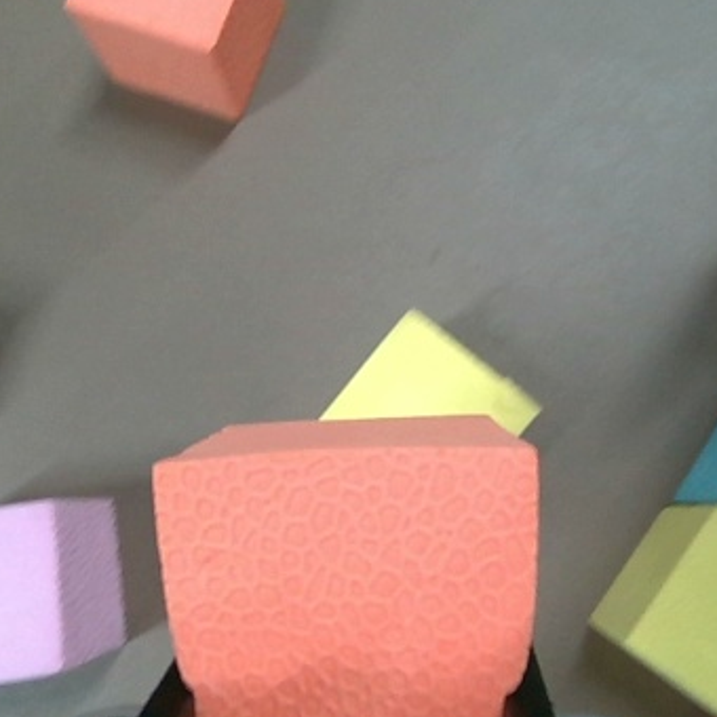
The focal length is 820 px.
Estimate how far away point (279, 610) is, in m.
0.126
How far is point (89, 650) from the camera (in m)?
0.302
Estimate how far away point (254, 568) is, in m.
0.125
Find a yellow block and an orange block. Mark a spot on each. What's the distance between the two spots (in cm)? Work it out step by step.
Yellow block: pixel (711, 604), depth ~ 28.1 cm
Orange block: pixel (351, 562), depth ~ 12.5 cm
Gap across the image ~ 12.3 cm
Depth gap = 28.1 - 12.5 = 15.6 cm
Distance = sqrt(gap across the image**2 + depth gap**2) = sqrt(12.3**2 + 15.6**2) = 19.9 cm
